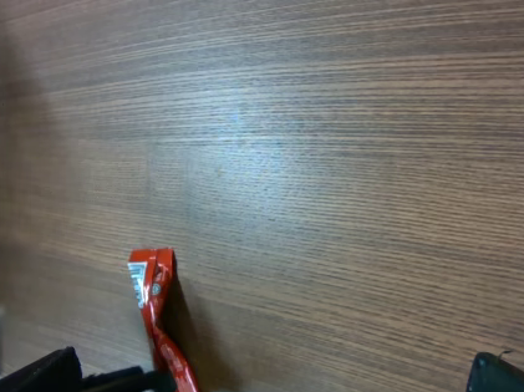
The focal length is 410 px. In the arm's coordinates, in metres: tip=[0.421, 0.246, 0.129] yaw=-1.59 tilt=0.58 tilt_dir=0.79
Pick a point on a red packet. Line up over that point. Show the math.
Red packet: at (151, 261)
Where the gripper would land: (384, 278)
Gap right in the image ≈ -0.159 m
Gap up in the image ≈ -0.001 m
Image right, in the arm's axes = (cos(yaw), sin(yaw)) = (cos(-1.59), sin(-1.59)) = (-0.019, -1.000)
Image up, in the arm's axes = (-sin(yaw), cos(yaw)) = (1.000, -0.019)
Move = gap right × image right + gap up × image up = -0.159 × (-0.019, -1.000) + (-0.001) × (1.000, -0.019) = (0.002, 0.159) m
Target = tip + move = (0.421, 0.246) + (0.002, 0.159) = (0.423, 0.405) m
Distance to move = √(0.002² + 0.159²) = 0.159 m
Lined up before the move (within 0.02 m)? 0.159 ≥ 0.02, so no
